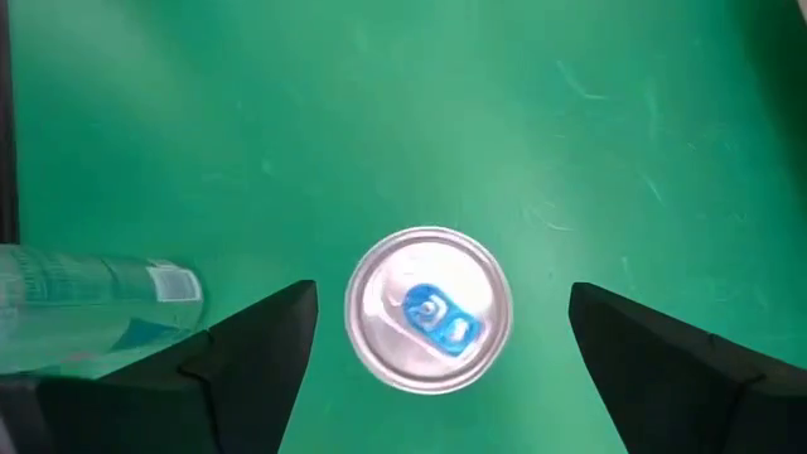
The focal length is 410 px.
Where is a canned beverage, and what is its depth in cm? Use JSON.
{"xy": [426, 296], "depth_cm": 13.0}
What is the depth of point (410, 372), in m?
0.128
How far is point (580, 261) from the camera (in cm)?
26.4
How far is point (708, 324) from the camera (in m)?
0.251
